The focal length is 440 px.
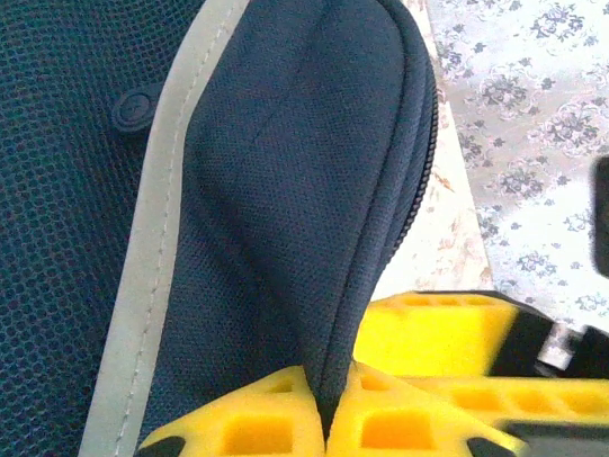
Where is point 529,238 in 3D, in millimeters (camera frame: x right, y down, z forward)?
(292, 12, 566)

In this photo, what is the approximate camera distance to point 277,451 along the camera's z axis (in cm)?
6.8

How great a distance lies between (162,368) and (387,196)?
0.061 m

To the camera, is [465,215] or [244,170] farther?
[465,215]

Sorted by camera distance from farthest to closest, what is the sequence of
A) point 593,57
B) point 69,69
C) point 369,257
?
1. point 593,57
2. point 69,69
3. point 369,257

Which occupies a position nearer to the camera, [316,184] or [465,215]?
[316,184]

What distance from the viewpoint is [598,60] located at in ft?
1.463

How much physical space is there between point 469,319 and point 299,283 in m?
0.076

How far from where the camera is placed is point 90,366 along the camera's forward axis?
0.320 ft

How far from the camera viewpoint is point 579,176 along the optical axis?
50.0 cm

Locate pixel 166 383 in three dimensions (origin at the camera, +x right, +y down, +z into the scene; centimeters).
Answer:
(-3.0, 3.3, 9.6)

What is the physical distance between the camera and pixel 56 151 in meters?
0.104

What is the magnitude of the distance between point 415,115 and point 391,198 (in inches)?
0.67

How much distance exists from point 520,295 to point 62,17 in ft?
2.084

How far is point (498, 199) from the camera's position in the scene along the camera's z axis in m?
0.569

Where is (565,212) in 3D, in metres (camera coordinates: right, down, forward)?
(0.316, -0.020, 0.526)

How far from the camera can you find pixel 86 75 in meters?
0.110

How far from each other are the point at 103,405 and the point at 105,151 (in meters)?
0.059

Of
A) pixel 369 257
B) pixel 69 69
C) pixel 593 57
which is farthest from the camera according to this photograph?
pixel 593 57

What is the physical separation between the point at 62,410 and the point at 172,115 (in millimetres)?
69

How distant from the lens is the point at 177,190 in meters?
0.100

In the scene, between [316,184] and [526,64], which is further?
[526,64]

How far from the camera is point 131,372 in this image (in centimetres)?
9.4
